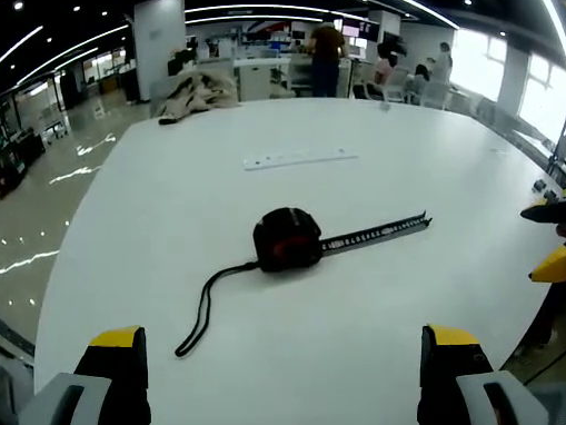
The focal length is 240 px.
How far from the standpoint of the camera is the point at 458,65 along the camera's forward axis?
3410 millimetres

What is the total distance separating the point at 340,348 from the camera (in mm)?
241

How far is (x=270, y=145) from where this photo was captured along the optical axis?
0.63m

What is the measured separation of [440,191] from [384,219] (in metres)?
0.23

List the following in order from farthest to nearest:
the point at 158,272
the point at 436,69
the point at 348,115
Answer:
the point at 436,69 > the point at 348,115 > the point at 158,272

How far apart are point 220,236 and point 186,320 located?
0.15m

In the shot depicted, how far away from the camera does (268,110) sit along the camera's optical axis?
88.3cm

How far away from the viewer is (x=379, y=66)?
8.054 feet

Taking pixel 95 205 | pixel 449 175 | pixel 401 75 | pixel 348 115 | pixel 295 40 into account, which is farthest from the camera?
pixel 295 40

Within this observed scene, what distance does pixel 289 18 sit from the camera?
15.036ft

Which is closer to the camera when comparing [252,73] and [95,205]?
[95,205]

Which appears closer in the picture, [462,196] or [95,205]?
[95,205]

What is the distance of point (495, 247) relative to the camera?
348mm

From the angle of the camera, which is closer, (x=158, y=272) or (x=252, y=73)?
(x=158, y=272)

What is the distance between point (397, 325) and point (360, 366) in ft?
0.25

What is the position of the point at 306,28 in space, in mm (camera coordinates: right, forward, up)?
(536, 4784, 4797)

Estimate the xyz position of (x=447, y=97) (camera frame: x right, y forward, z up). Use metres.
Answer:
(3.083, 3.294, 2.211)

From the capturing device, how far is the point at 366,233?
370 millimetres

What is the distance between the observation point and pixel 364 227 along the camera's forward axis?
0.39 m

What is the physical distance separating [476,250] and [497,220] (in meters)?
0.18

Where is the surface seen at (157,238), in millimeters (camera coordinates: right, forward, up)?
(-218, 368, -44)

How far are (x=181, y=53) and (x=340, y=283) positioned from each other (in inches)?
149.85

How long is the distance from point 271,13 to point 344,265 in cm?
665.3
